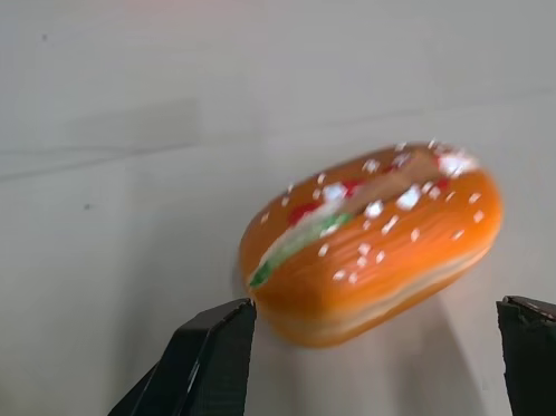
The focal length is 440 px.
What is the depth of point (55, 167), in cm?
18.1
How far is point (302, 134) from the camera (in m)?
0.190
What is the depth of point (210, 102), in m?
0.205
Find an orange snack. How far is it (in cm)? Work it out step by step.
Location: (382, 229)
Opposite edges: (333, 167), (408, 306)
Size in the image = sqrt((408 - 333)^2 + (306 - 167)^2) = 158 px
Real size: about 4.6 cm
Distance = focal length * real size / size in the image = 440 * 4.6 / 158 = 12.8 cm
